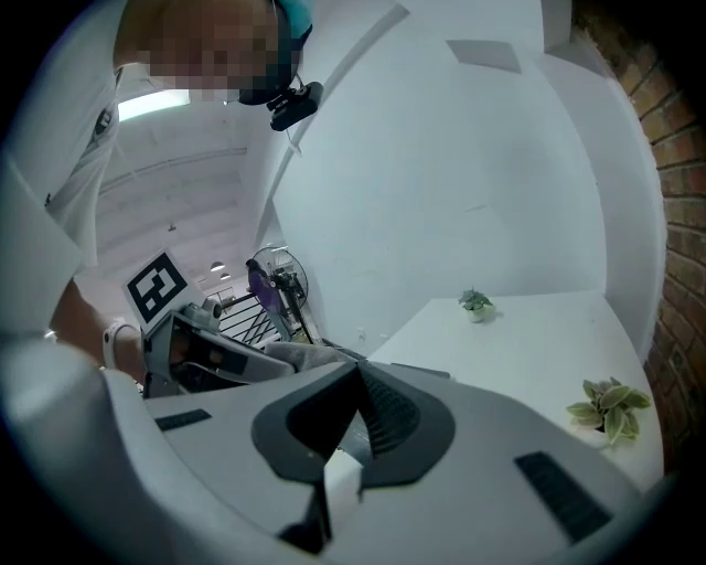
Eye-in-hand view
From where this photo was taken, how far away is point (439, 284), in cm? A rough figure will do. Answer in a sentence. Point (439, 284) sits about 72 cm away.
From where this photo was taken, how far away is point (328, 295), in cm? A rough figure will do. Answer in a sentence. Point (328, 295) sits about 165 cm away.
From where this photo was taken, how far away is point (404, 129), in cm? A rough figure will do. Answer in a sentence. Point (404, 129) sits about 58 cm away.
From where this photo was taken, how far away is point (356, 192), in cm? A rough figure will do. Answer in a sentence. Point (356, 192) sits about 92 cm away.
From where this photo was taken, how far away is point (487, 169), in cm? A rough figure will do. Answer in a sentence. Point (487, 169) sits about 43 cm away.
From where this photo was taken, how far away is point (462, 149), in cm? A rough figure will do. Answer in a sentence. Point (462, 149) sits about 46 cm away.
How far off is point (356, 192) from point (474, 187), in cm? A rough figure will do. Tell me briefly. Around 63 cm.
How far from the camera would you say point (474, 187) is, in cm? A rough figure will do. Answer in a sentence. The depth is 48 cm.
